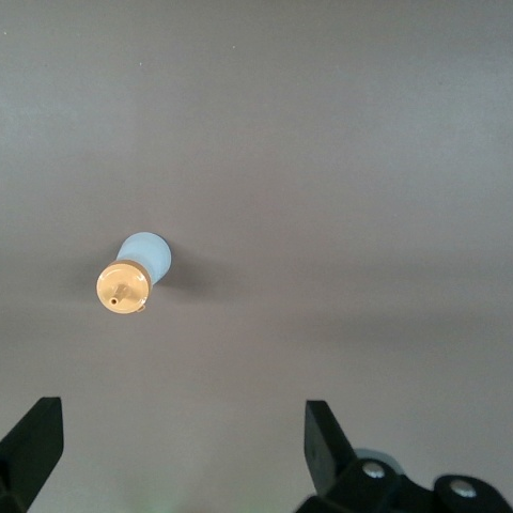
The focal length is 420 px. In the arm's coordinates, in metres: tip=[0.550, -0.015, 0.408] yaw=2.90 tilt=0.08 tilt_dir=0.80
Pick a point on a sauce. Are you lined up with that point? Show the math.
Sauce: pixel (131, 276)
Where the gripper would land: (215, 247)
Error right in the image ≈ -0.078 m
Error up in the image ≈ -0.004 m
Image right, in the arm's axes = (cos(yaw), sin(yaw)) = (cos(2.90), sin(2.90)) = (-0.971, 0.239)
Image up, in the arm's axes = (-sin(yaw), cos(yaw)) = (-0.239, -0.971)
Move = error right · image right + error up · image up = -0.078 · (-0.971, 0.239) + (-0.004) · (-0.239, -0.971) = (0.077, -0.015) m
Target = tip + move = (0.550, -0.015) + (0.077, -0.015) = (0.627, -0.030) m
Distance to move = √(0.077² + (-0.015)²) = 0.078 m
Lined up (within 0.02 m)? 0.078 ≥ 0.02, so no
